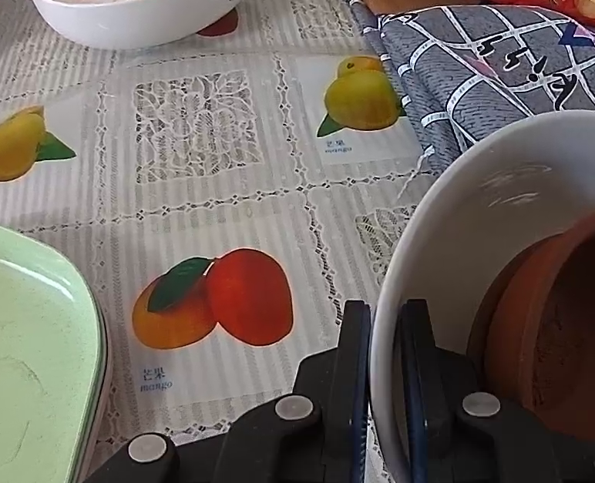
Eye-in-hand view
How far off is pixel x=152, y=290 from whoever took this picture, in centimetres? 24.1 centimetres
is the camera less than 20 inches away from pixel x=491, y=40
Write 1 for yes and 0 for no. 1
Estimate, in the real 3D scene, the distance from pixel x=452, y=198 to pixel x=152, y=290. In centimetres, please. 18.3 centimetres
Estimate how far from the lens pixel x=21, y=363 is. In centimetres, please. 20.3 centimetres
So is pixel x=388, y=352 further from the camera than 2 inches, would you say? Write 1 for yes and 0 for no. 1
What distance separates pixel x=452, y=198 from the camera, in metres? 0.100 metres
